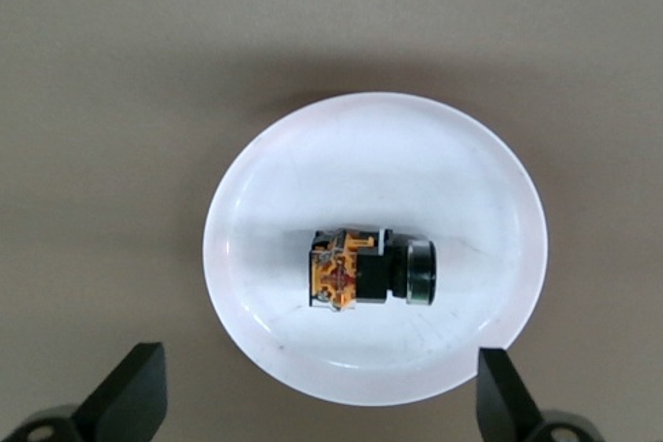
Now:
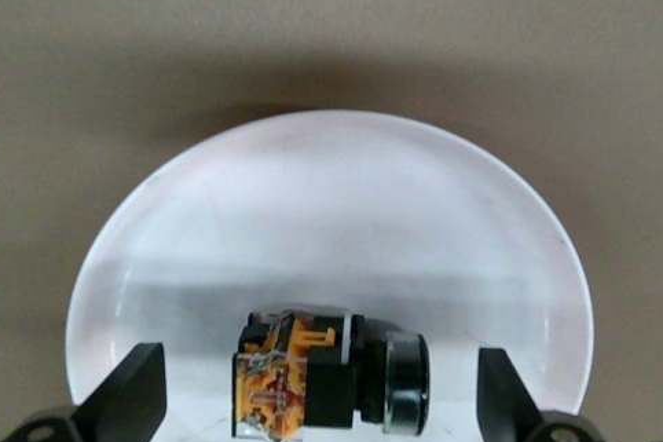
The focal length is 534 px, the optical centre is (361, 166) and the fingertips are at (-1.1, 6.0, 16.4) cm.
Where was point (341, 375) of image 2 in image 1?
[378, 263]
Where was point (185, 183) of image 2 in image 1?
[272, 145]
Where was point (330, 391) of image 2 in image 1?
[372, 274]
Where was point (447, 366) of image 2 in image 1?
[451, 267]
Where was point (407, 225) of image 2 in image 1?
[420, 167]
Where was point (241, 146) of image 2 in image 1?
[309, 119]
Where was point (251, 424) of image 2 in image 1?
[321, 298]
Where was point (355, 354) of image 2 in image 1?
[387, 249]
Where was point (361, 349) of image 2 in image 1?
[390, 246]
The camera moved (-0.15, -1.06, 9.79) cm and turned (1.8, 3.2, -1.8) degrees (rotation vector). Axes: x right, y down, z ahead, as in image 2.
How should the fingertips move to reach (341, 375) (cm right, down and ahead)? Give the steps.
In image 1: (378, 263)
Lens distortion: small
With the camera's turn undone = (378, 263) rotated by (-1.8, -3.2, 1.8) degrees = (345, 280)
Disparity in y = 280 - 375 = -95 px
Pixels from centre = 280 - 166 = 114 px
Depth = (focal length * move down - pixels from centre * move ahead) / disparity = (534 * (-1.06) - 114 * 9.79) / (-95) = (-566.04 - 1116.06) / (-95) = -1682.1 / (-95) = 17.7 cm
Right of the camera = (x - centre x) * depth / focal length = (341 - 361) * 17.7 / 534 = -0.7 cm
Down from the camera = (y - centre y) * depth / focal length = (375 - 166) * 17.7 / 534 = 6.9 cm
From the fingertips = (right, down, depth) - fingertips = (-0.7, 6.9, 17.7) - (-1.1, 6.0, 16.4) = (0.4, 0.9, 1.3) cm
Between the fingers? maybe
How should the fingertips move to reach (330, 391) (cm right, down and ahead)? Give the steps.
In image 1: (372, 274)
Lens distortion: small
With the camera's turn undone = (372, 274) rotated by (-1.8, -3.2, 1.8) degrees = (338, 291)
Disparity in y = 291 - 391 = -100 px
Pixels from centre = 291 - 166 = 125 px
Depth = (focal length * move down - pixels from centre * move ahead) / disparity = (534 * (-1.06) - 125 * 9.79) / (-100) = (-566.04 - 1223.75) / (-100) = -1789.79 / (-100) = 17.9 cm
Right of the camera = (x - centre x) * depth / focal length = (330 - 361) * 17.9 / 534 = -1.0 cm
Down from the camera = (y - centre y) * depth / focal length = (391 - 166) * 17.9 / 534 = 7.5 cm
From the fingertips = (right, down, depth) - fingertips = (-1.0, 7.5, 17.9) - (-1.1, 6.0, 16.4) = (0.1, 1.5, 1.5) cm
Between the fingers? maybe
